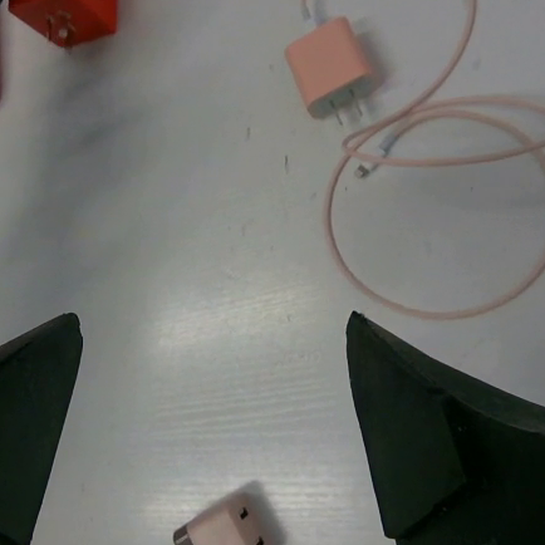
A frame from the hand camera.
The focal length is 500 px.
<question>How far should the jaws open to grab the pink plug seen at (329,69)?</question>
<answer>Around 43 mm</answer>
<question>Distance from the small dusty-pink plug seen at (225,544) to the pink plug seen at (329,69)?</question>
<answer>Around 280 mm</answer>
